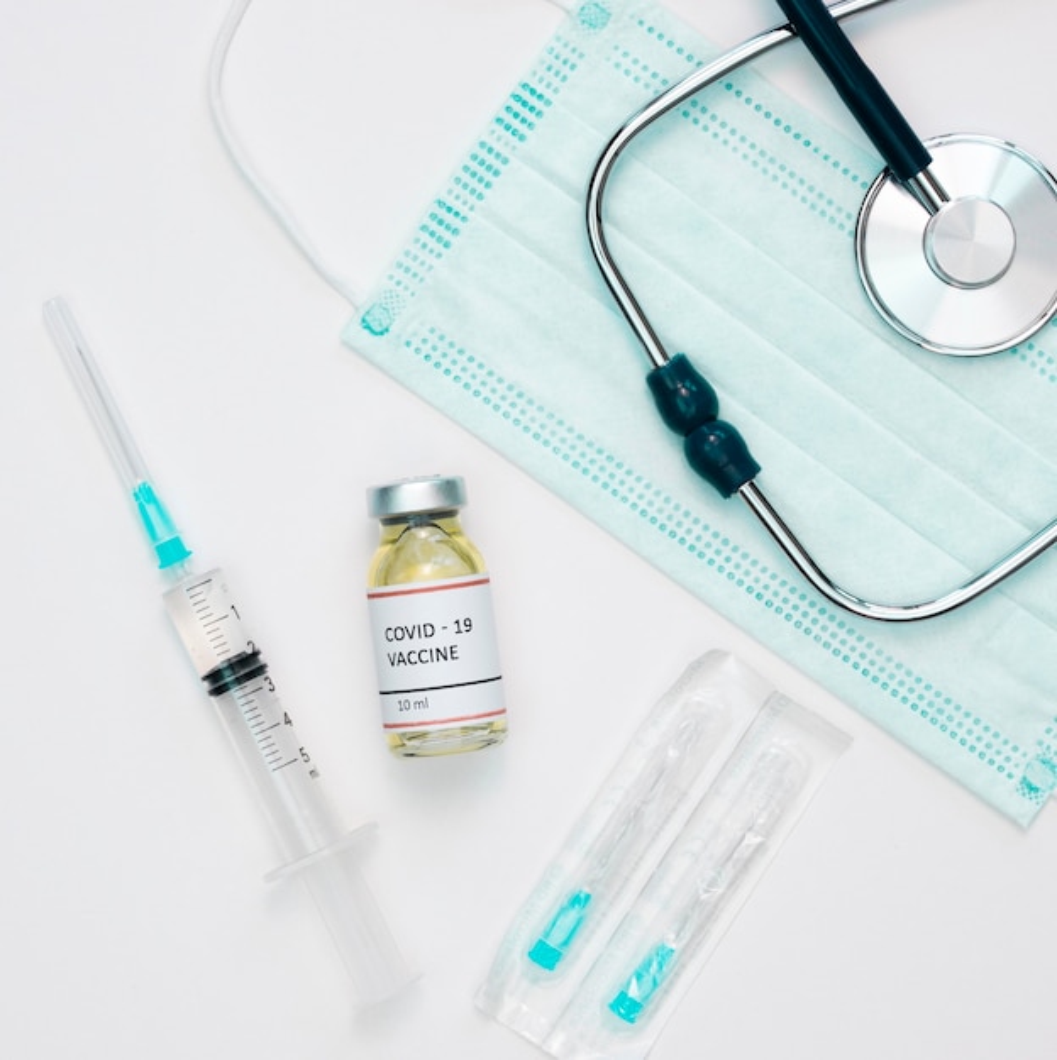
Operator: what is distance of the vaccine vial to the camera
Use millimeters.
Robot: 346 mm
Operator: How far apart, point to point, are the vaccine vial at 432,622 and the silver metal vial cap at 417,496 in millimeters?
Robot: 26 mm
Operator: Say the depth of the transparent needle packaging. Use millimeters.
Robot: 373 mm
